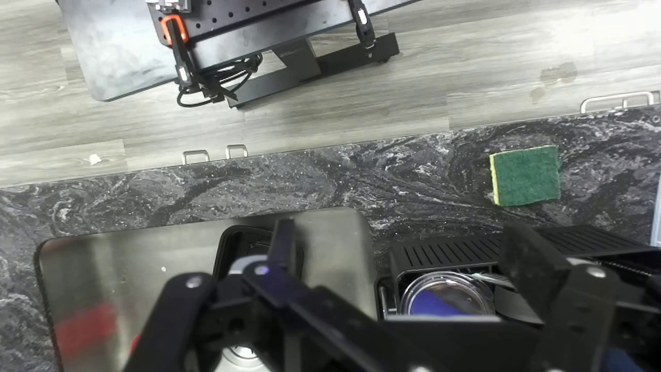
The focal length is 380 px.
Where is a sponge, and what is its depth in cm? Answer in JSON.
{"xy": [526, 176], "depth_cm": 49.5}
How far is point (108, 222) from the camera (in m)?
0.564
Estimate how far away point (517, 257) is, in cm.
14.7
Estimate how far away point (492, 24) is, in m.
1.311
